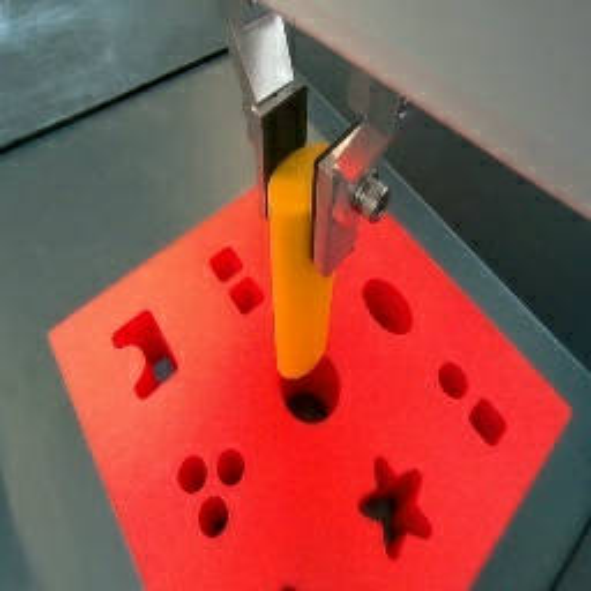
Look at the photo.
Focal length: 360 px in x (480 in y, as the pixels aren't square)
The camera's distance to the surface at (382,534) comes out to 0.18 meters.
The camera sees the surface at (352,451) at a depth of 0.20 meters.
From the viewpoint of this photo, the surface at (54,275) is 0.30 meters away.
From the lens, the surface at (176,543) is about 0.18 meters away.
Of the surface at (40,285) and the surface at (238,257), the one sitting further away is the surface at (40,285).
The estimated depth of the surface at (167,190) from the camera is 0.35 meters.
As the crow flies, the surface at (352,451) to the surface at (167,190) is 0.26 meters.
